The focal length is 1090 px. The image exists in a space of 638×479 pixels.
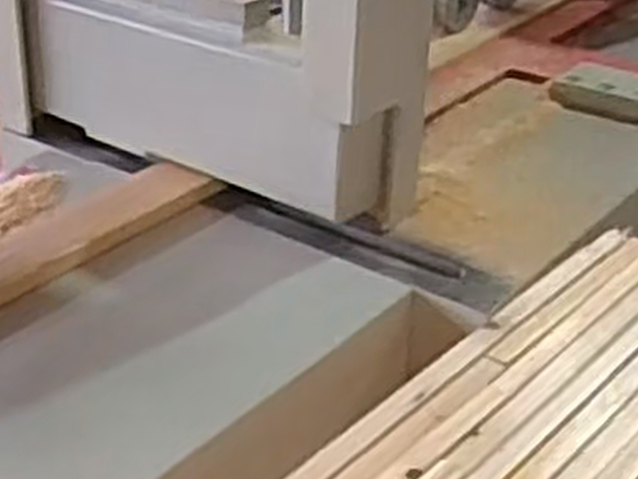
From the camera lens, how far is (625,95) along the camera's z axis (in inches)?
40.68

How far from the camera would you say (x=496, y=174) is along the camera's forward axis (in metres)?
0.93

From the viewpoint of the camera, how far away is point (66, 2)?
35.42 inches

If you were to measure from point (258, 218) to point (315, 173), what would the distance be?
0.08m

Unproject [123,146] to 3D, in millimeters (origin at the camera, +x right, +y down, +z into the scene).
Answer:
(-169, -80, 932)

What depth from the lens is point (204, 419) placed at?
66.9 cm

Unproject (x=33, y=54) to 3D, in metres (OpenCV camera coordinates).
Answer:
(-0.250, -0.162, 0.937)

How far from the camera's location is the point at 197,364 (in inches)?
28.15

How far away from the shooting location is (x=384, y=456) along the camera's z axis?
539 millimetres

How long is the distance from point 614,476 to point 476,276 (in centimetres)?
27.7

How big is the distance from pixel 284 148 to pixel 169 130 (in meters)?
0.13

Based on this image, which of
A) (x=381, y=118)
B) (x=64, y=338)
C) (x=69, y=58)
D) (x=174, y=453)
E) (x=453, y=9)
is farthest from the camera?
(x=453, y=9)

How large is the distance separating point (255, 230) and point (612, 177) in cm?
31.1

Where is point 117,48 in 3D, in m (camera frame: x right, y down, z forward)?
(-0.169, -0.160, 0.900)

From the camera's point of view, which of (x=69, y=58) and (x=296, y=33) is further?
(x=69, y=58)

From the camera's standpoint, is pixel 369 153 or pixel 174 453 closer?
pixel 174 453

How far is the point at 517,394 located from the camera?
592 millimetres

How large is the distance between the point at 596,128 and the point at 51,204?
0.50 m

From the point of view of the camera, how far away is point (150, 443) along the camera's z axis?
649 mm

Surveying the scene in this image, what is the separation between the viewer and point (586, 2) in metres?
1.26

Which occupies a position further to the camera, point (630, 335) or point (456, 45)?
point (456, 45)

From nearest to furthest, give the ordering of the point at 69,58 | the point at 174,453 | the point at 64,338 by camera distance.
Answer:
the point at 174,453
the point at 64,338
the point at 69,58

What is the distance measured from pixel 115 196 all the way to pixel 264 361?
231 mm
